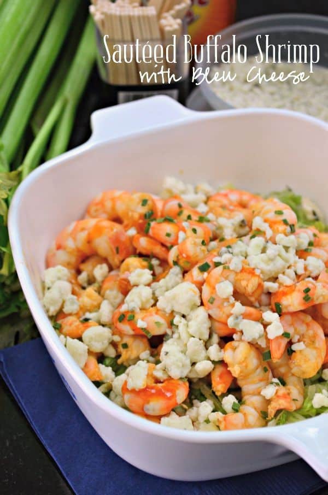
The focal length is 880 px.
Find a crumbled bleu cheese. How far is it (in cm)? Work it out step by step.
Location: (180, 299)
Edges: (157, 306), (199, 293)
Span in the image = sqrt((199 - 157)^2 + (306 - 293)^2) = 44 px
True span: about 2.7 cm
Depth = focal length * true span / span in the image = 880 * 2.7 / 44 = 54.0 cm
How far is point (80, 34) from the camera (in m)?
0.793
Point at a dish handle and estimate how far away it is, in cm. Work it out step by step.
Location: (136, 117)
Edges: (91, 127), (192, 111)
Span in the image = sqrt((192 - 91)^2 + (127 - 111)^2) = 102 px
True span: about 7.5 cm
Depth = focal length * true span / span in the image = 880 * 7.5 / 102 = 64.7 cm
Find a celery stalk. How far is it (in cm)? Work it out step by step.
Location: (74, 89)
Edges: (55, 155), (90, 17)
Span in the image = sqrt((90 - 55)^2 + (155 - 17)^2) = 142 px
True span: about 11.9 cm
Depth = focal length * true span / span in the image = 880 * 11.9 / 142 = 73.7 cm
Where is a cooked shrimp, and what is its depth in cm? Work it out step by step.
Location: (249, 386)
Edges: (245, 342), (247, 427)
Span in the image = sqrt((247 - 245)^2 + (427 - 342)^2) = 85 px
True span: about 5.1 cm
Depth = focal length * true span / span in the image = 880 * 5.1 / 85 = 52.8 cm
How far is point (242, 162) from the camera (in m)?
0.688
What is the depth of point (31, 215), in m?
0.606
